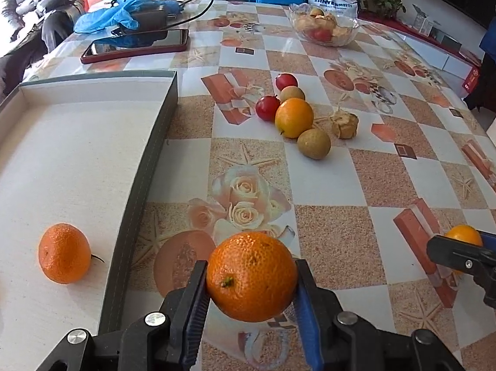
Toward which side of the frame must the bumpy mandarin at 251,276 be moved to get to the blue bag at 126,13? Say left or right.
left
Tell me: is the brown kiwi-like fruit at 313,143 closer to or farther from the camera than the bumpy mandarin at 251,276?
farther
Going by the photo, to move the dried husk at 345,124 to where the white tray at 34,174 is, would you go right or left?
left
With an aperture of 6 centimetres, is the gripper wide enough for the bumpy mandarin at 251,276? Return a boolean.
true
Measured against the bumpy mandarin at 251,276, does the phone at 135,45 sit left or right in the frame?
left
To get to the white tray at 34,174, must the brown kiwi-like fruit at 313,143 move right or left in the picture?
left
